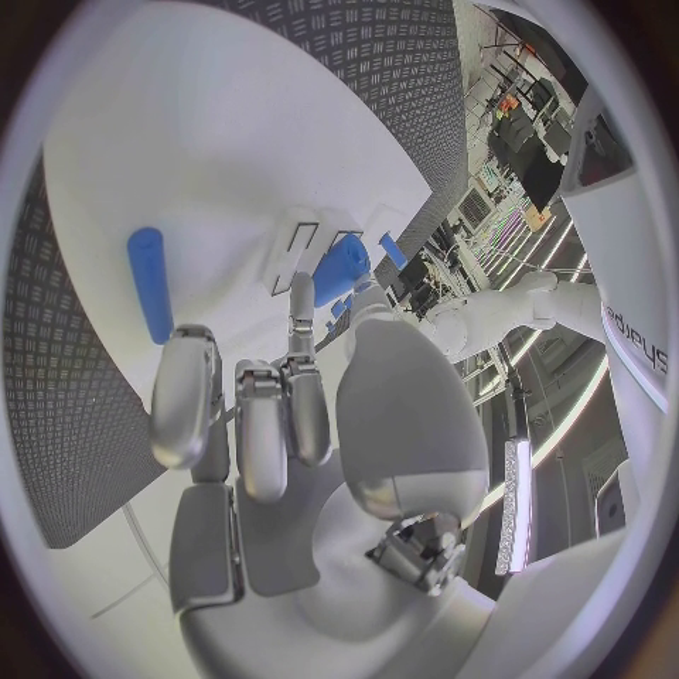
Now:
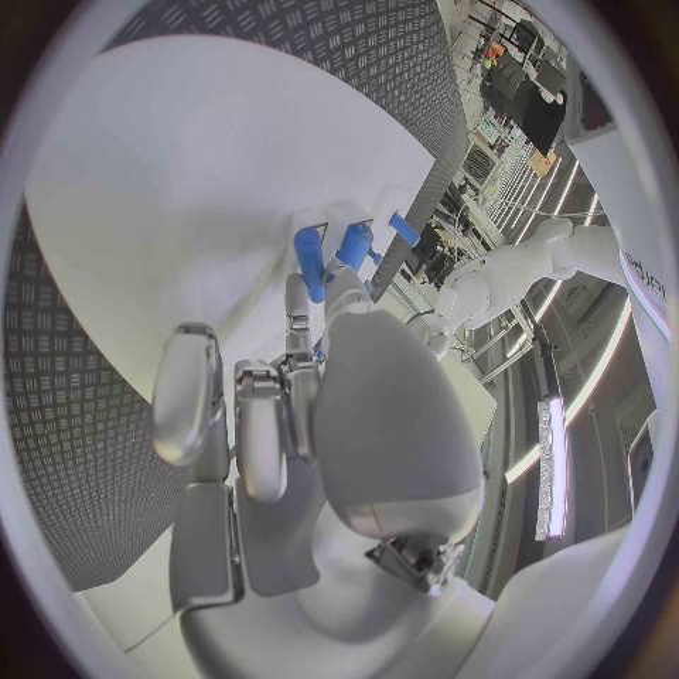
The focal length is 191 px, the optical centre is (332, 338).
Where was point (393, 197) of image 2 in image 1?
[387, 217]
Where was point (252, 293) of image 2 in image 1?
[234, 276]
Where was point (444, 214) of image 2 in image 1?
[435, 248]
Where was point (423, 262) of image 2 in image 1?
[409, 291]
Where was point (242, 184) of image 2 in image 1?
[242, 163]
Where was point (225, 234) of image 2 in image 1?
[217, 207]
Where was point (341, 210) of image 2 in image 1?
[333, 215]
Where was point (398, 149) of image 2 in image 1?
[397, 171]
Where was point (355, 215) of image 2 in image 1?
[346, 224]
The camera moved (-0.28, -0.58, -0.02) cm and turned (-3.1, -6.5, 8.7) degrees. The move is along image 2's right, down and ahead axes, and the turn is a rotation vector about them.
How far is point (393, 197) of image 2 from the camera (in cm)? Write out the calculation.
Match in image 1: (387, 217)
Lens distortion: too large to triangulate
Depth by eye ≈ 19.7 cm
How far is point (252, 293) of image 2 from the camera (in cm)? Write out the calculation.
Match in image 1: (234, 276)
Lens distortion: too large to triangulate
Depth by eye ≈ 11.5 cm
